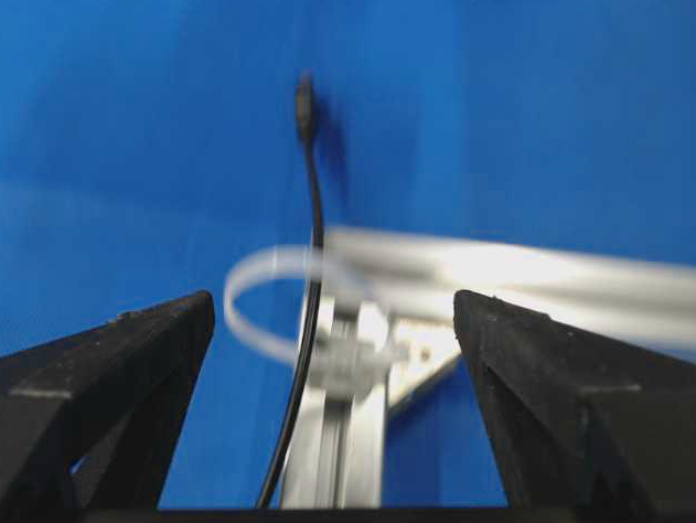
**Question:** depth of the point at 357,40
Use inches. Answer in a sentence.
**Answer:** Measured from the camera, the point at 357,40 is 13.4 inches away.

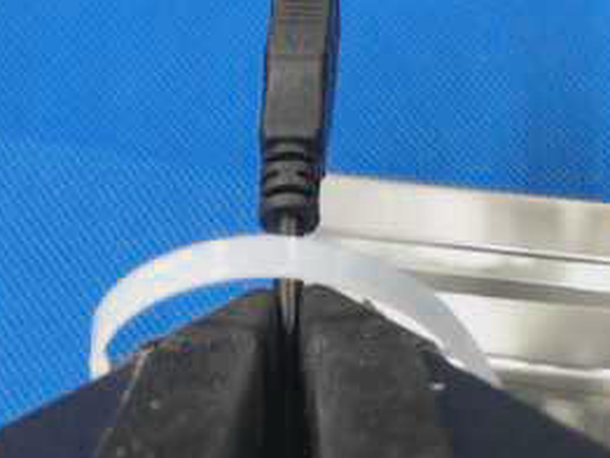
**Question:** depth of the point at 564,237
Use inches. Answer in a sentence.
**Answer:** Measured from the camera, the point at 564,237 is 8.2 inches away.

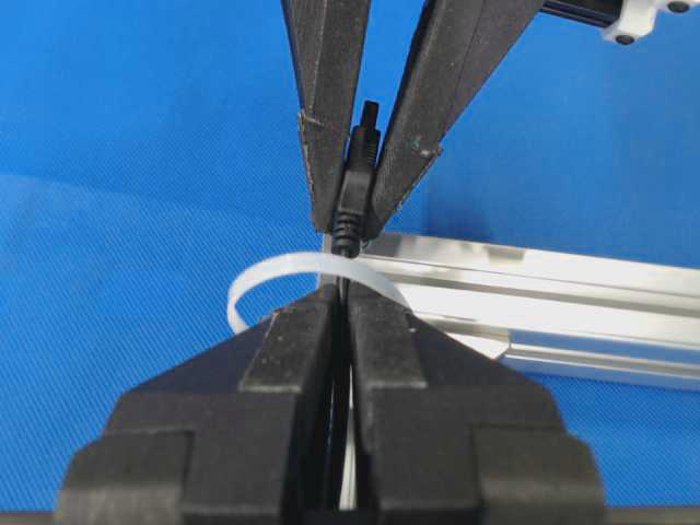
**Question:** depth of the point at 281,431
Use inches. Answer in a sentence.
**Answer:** Measured from the camera, the point at 281,431 is 3.3 inches away.

